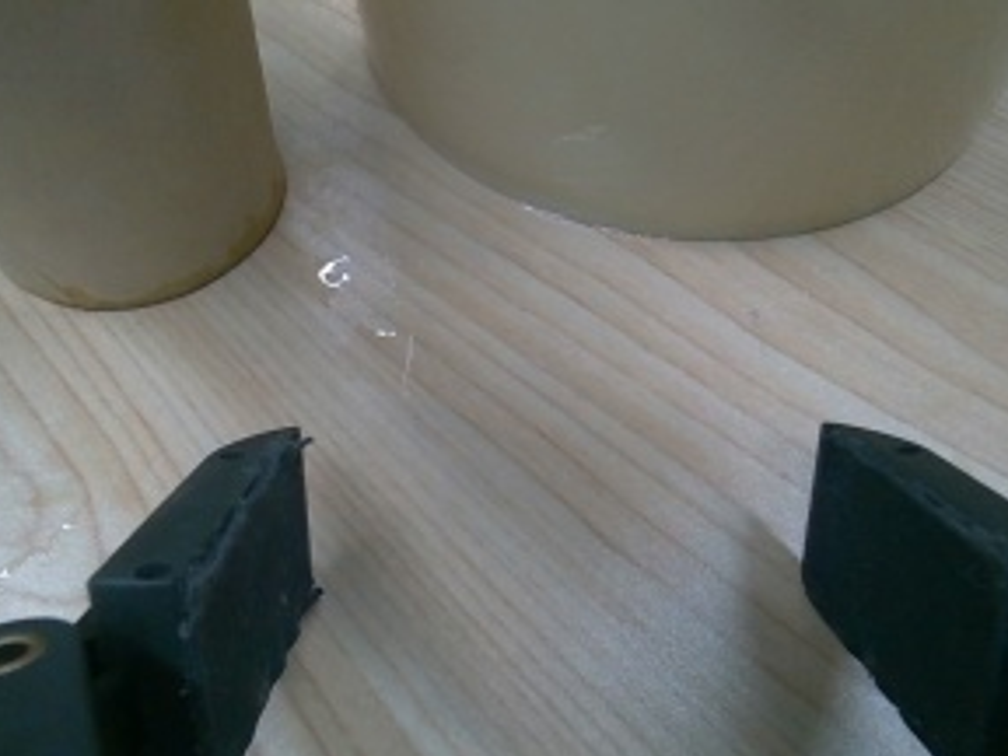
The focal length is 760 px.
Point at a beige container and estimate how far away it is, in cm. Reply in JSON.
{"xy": [677, 117], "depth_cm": 11.6}
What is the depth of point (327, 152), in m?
0.148
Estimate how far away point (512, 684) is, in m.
0.098
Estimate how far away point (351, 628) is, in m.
0.102
